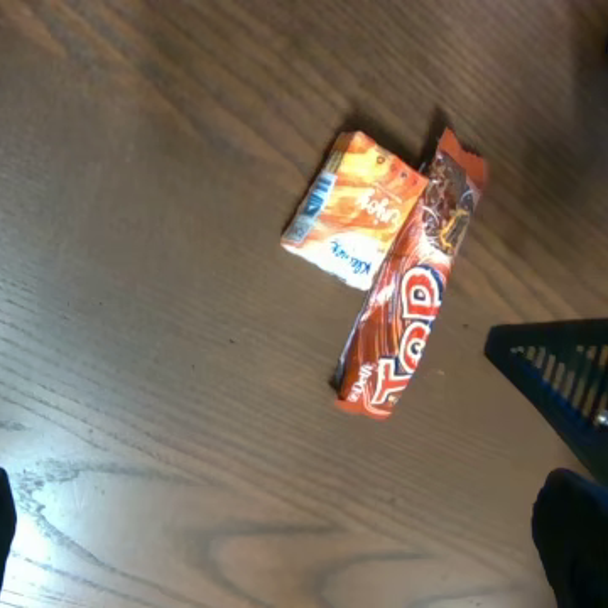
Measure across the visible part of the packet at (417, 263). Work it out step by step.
Real size: about 16.9 cm
Edge pixels: (359, 412), (462, 148)
Size in the image = sqrt((462 - 359)^2 + (412 - 148)^2) = 283 px
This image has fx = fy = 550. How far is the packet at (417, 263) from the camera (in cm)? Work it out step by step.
Distance = focal length * real size / size in the image = 550 * 16.9 / 283 = 32.8 cm
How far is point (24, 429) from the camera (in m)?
0.297
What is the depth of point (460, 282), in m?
0.362
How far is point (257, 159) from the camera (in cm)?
30.2
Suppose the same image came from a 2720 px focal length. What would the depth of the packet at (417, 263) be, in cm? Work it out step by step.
Distance = focal length * real size / size in the image = 2720 * 16.9 / 283 = 162.4 cm
